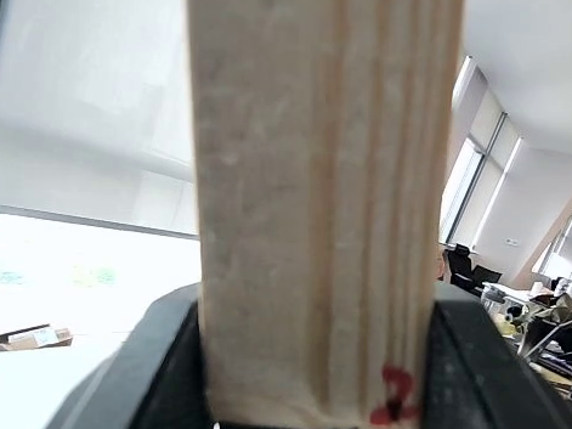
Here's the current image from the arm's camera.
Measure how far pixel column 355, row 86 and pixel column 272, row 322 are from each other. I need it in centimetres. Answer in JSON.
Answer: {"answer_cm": 4.4}
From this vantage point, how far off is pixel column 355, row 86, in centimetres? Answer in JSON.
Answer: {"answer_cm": 6.4}
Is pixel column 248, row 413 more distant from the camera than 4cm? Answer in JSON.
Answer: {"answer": true}
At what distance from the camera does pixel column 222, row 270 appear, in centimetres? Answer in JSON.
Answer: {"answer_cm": 6.7}
